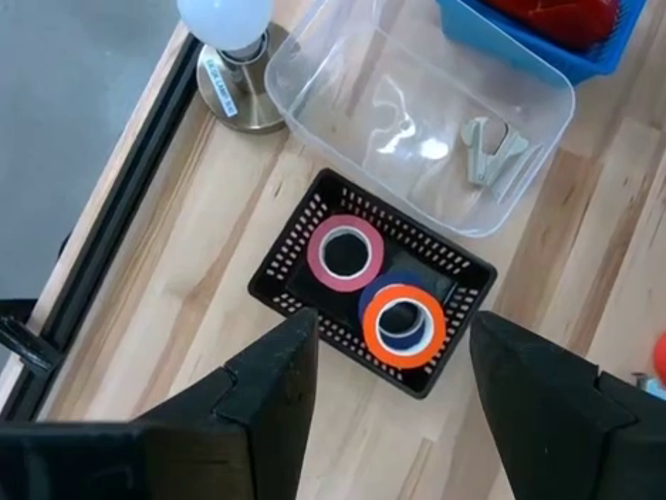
Query: How wide does the black basket seen at 290,267 measure?
Result: 6.1 in
Query: Say the depth of the pink tape roll seen at 347,253.
Result: 14.9 in
